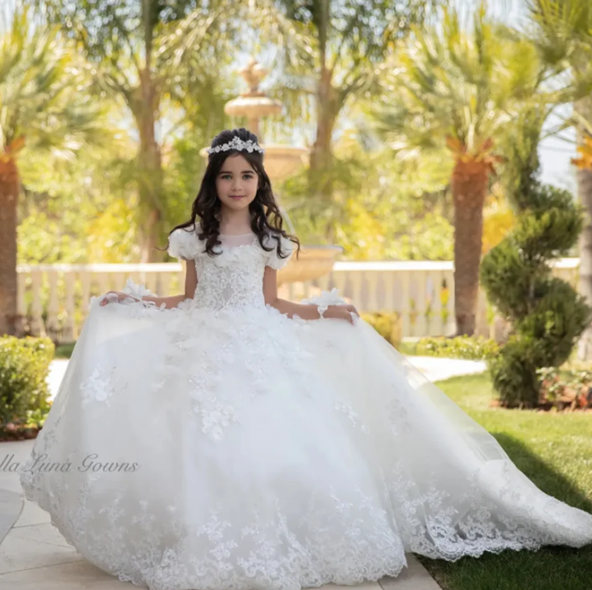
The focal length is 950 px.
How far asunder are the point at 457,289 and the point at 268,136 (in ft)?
36.3

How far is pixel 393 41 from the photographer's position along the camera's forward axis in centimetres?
1990

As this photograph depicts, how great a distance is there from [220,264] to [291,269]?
7135 millimetres

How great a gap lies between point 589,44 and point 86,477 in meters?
8.50

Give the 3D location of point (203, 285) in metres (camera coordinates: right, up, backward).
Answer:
(-0.41, 0.04, -4.23)

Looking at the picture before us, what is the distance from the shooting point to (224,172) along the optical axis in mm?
4285

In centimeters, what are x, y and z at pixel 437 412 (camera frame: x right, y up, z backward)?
(63, -53, -424)

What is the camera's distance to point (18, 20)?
1387 centimetres

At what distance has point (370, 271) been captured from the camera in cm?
1528

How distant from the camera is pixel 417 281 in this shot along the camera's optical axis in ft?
50.3

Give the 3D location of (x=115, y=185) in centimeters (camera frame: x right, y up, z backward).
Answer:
(-367, 222, -1931)

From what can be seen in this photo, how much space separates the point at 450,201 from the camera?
1124 inches

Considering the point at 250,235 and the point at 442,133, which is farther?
the point at 442,133

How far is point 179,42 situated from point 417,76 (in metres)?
6.45

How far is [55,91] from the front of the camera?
14804 millimetres

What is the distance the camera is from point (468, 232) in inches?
587

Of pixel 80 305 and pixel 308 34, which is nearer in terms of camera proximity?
pixel 80 305

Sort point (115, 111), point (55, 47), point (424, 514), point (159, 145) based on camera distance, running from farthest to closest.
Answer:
1. point (115, 111)
2. point (159, 145)
3. point (55, 47)
4. point (424, 514)

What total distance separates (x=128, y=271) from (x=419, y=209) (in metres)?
17.2

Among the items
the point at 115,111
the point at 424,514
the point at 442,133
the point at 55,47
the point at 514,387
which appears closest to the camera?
the point at 424,514

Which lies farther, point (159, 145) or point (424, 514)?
point (159, 145)

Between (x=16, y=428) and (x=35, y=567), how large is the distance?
3.32 metres

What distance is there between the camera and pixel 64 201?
30.7 metres
